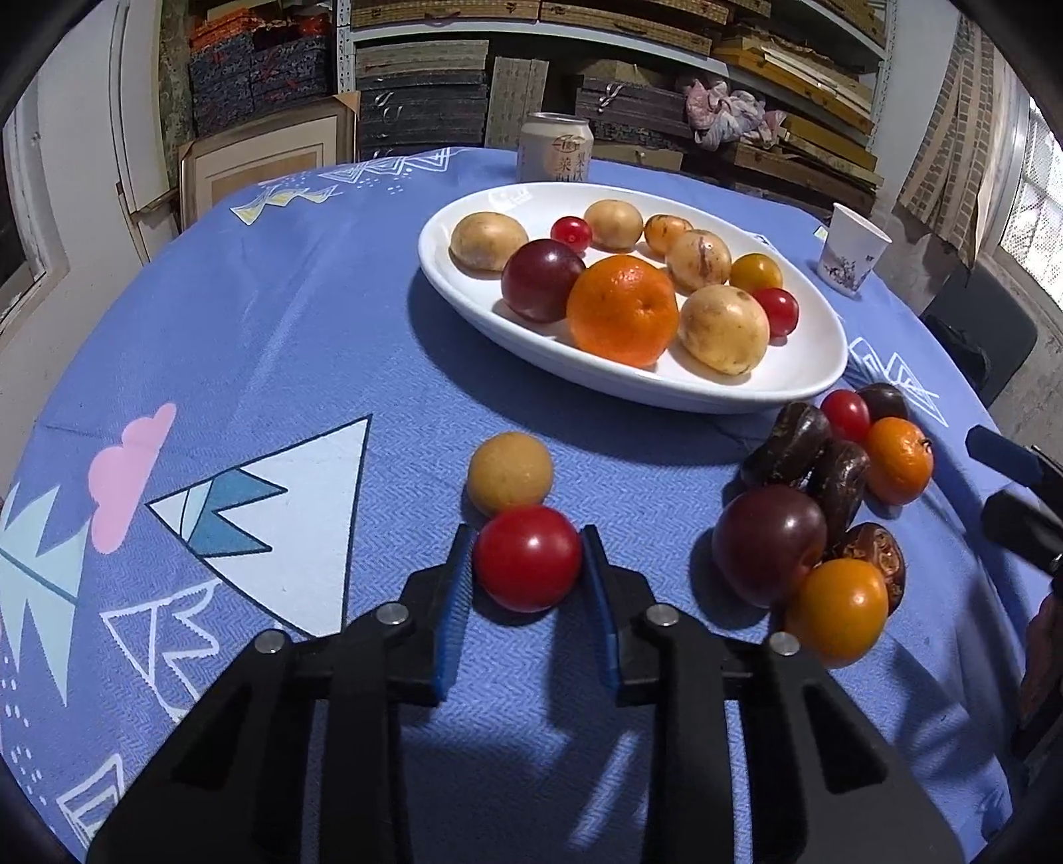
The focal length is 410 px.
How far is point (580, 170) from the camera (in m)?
0.292
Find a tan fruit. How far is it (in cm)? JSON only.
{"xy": [509, 473], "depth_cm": 12.1}
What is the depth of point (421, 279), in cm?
22.8
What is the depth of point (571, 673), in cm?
10.4
